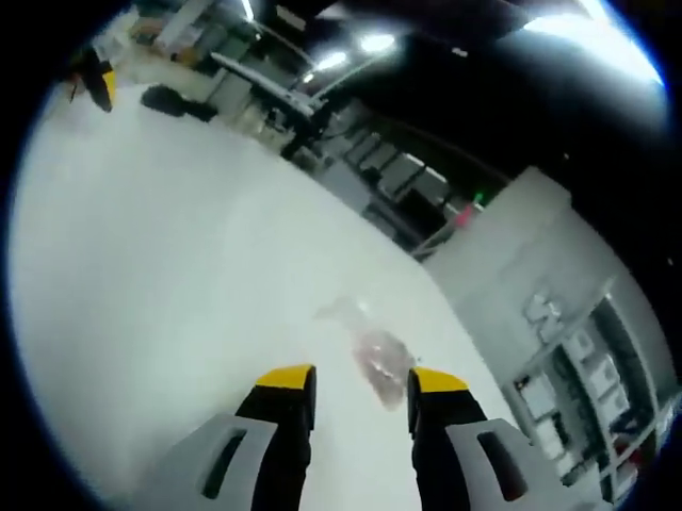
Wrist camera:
1. Need depth of pixel <231, 341> from the camera. Answer in inches. Answer in JSON.
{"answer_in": 4.7}
2. Kindly provide the distance between pixel <231, 341> and pixel <208, 418>. Answer in inches. Answer in JSON.
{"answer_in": 2.1}
3. I want to know how far pixel <426, 394> is from the camera. Answer in inches. Answer in JSON.
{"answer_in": 3.2}
4. quick check: pixel <188, 276> or pixel <520, 242> closer to cam? Answer in JSON.
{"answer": "pixel <188, 276>"}
5. Which one is more distant from the lens: pixel <478, 262> or pixel <208, 418>? Answer in JSON.
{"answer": "pixel <478, 262>"}
6. Pixel <184, 369> — depth (inches)? Answer in JSON.
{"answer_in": 3.2}
